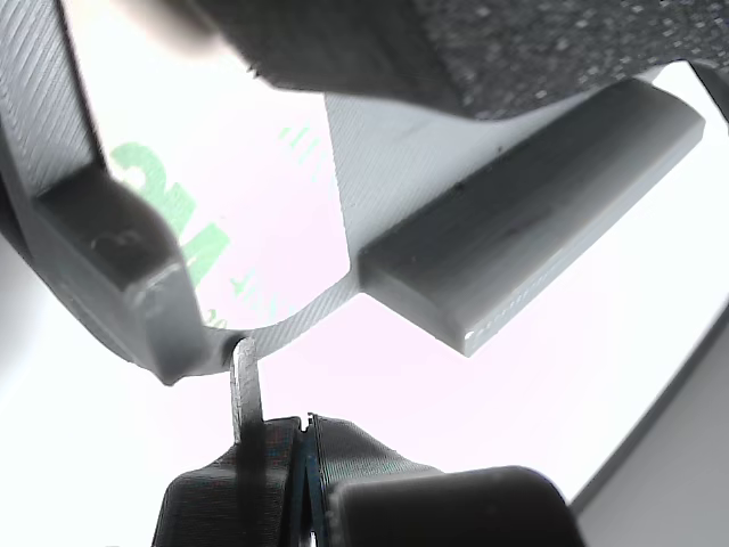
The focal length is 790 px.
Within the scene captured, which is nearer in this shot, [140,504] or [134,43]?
[134,43]

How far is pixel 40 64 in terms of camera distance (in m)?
0.066

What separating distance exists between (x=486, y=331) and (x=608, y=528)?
0.592 metres

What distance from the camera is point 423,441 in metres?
0.304

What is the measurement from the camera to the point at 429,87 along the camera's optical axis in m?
0.064

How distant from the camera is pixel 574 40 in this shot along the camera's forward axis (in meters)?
0.060

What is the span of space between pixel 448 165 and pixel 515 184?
14mm

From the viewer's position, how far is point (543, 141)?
142mm

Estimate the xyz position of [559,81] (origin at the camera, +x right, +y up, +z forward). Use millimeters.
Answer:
(16, 18, 65)

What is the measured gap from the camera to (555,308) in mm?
341

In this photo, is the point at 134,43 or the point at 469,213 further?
the point at 469,213

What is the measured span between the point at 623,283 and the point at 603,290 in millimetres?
29

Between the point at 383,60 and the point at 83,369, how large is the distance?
120 millimetres

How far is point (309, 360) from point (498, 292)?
4.37 inches

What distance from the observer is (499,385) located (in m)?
0.336

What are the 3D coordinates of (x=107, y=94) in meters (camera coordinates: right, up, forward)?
(-0.027, 0.020, 0.073)

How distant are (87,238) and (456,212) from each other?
7.3cm

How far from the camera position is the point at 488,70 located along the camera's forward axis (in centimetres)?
6.2

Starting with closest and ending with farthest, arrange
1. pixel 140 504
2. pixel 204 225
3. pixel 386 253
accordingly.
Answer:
pixel 204 225 < pixel 386 253 < pixel 140 504

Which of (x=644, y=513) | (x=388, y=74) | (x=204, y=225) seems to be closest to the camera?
(x=388, y=74)

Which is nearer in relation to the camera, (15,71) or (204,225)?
(15,71)

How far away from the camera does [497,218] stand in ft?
0.415

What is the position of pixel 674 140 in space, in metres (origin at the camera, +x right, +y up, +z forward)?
(0.061, 0.031, 0.148)
